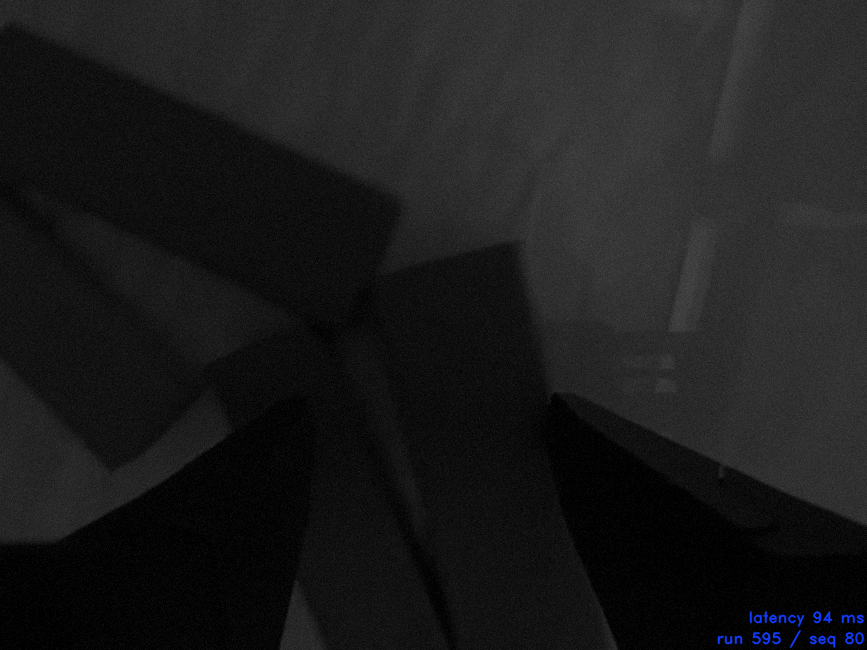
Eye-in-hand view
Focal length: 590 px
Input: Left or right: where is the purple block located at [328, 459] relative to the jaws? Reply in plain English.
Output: Left, that's it.
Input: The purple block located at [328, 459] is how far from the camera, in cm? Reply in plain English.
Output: 11.6 cm.
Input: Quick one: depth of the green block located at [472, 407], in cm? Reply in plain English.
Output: Looks like 11.2 cm.
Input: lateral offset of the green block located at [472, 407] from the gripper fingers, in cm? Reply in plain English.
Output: About 0.9 cm right, I think.
